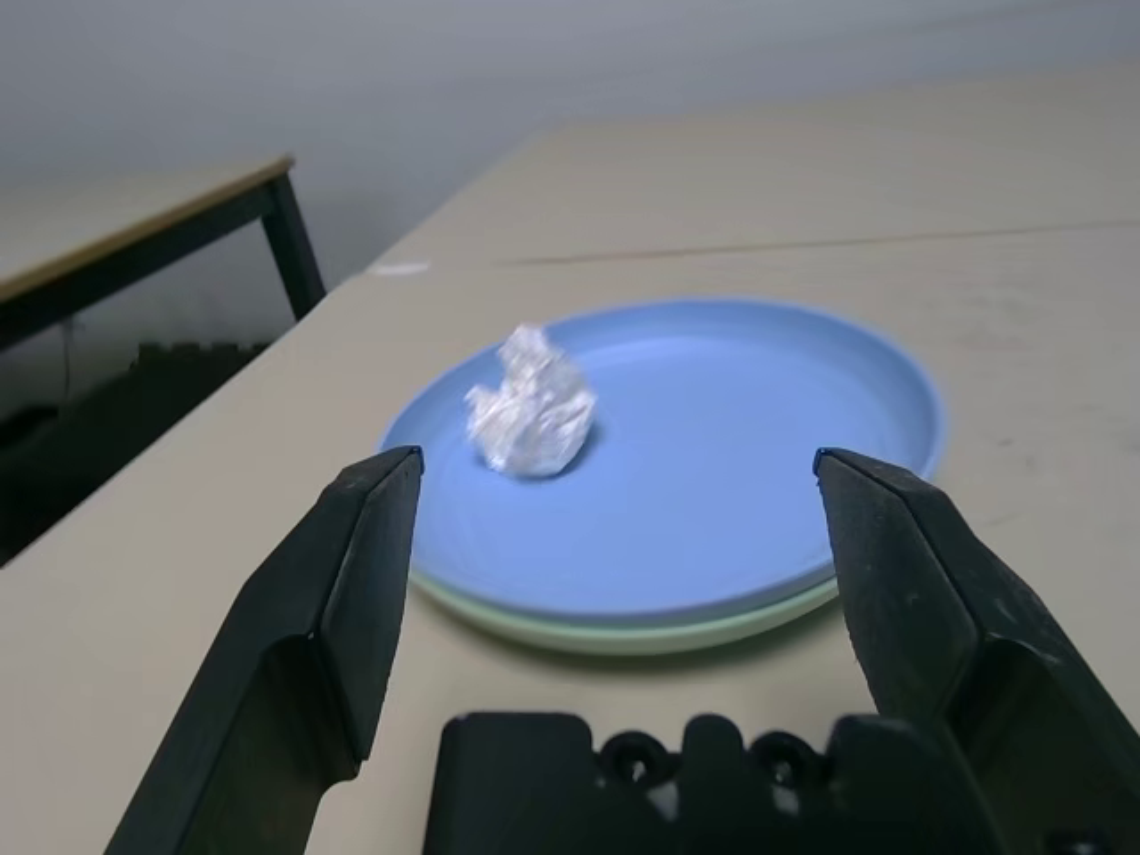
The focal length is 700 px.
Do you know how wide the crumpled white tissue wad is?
2.0 inches

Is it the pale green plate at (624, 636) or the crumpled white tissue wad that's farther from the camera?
The crumpled white tissue wad

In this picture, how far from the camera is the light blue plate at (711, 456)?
10.3 inches

